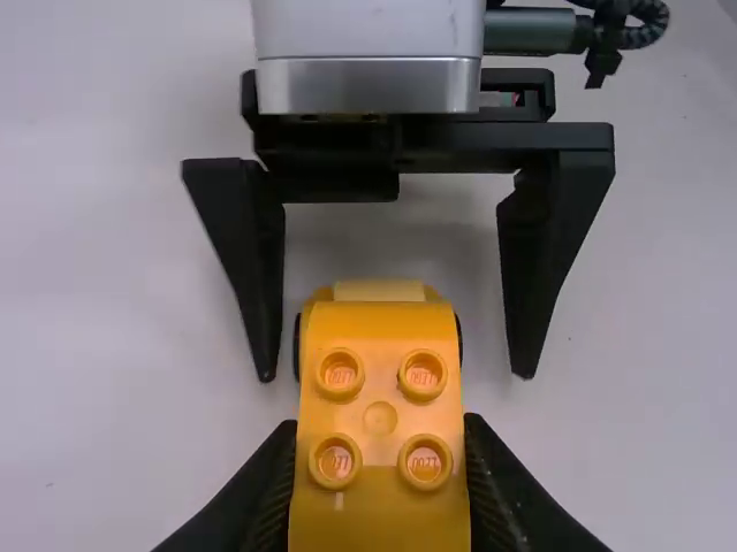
- Which is farther away in this picture, the point at (x=50, y=261) or the point at (x=557, y=488)?
- the point at (x=50, y=261)
- Calculate the distance from the point at (x=557, y=488) to the point at (x=533, y=47).
- 148 mm
- What's the distance to the point at (x=206, y=483) from the camera position?
- 158 mm
- For this image, determine the depth of the point at (x=392, y=270).
- 206 mm
- The point at (x=518, y=446) — depth?
- 170 mm
